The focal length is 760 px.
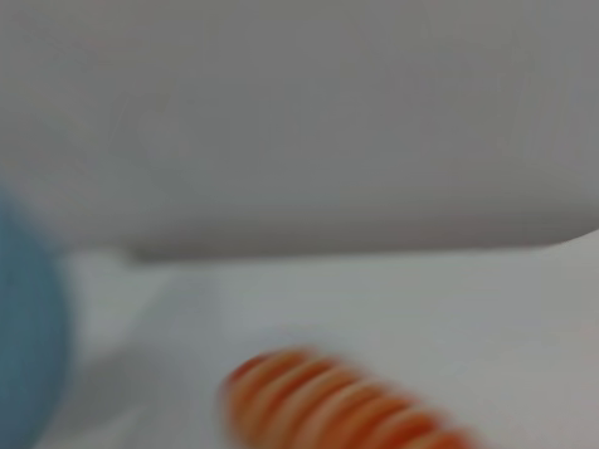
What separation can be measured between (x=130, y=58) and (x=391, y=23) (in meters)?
0.168

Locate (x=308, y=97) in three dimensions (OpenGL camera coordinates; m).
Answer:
(0.005, 0.073, -0.439)

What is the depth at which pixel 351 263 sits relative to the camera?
47.3 cm

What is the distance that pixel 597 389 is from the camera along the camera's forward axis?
13.02 inches

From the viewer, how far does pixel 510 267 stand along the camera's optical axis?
41.0 centimetres

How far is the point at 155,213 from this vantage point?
0.564 meters

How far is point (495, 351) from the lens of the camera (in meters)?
0.369

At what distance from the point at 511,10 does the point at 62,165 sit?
0.349 metres

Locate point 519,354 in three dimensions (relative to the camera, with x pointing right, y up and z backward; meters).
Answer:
(0.102, -0.060, -0.362)

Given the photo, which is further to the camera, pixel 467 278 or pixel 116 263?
pixel 116 263

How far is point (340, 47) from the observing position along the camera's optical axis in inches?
15.98

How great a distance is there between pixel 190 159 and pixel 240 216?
0.186 feet

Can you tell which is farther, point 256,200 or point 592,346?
point 256,200

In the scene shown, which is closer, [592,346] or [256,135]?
[592,346]

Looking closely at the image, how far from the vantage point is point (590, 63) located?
362mm

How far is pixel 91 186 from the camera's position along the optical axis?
1.874ft

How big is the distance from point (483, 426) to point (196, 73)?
25.5 cm

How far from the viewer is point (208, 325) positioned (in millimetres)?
479

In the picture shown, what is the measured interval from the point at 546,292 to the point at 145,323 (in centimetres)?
25.9

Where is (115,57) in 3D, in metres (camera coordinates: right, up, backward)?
(-0.113, 0.103, -0.464)

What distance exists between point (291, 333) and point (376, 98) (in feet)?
0.466
